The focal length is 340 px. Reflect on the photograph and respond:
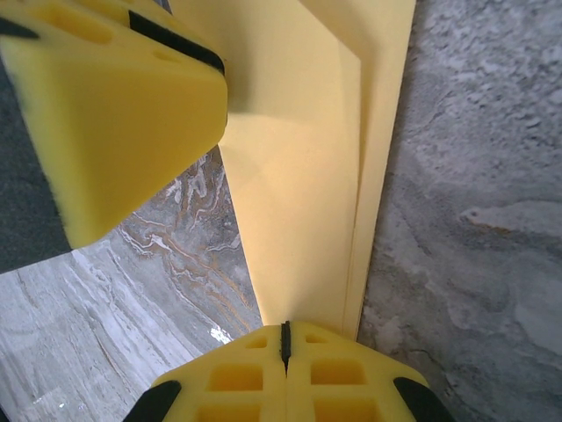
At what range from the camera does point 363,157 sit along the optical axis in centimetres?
7.3

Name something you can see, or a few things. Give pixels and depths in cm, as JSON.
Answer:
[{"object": "folded paper", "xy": [307, 158], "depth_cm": 8.0}]

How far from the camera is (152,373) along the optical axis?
0.147m

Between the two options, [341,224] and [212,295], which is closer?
[341,224]

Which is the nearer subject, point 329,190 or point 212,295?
point 329,190

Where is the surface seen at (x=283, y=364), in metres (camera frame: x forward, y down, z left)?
(0.070, 0.031, 0.000)

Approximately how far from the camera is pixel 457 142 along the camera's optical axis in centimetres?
6.4

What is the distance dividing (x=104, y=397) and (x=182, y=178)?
5.71 inches

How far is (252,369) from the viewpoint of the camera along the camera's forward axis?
0.070 metres

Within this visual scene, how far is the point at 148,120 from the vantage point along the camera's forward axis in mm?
59

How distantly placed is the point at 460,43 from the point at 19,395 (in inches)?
14.82

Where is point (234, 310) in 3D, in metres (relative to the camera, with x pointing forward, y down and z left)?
(0.108, 0.031, 0.015)

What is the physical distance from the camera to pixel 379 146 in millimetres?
71

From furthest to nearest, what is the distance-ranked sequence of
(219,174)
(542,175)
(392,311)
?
1. (219,174)
2. (392,311)
3. (542,175)

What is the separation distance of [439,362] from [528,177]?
4.2 centimetres

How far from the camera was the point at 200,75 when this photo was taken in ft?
0.213

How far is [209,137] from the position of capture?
7.5 cm
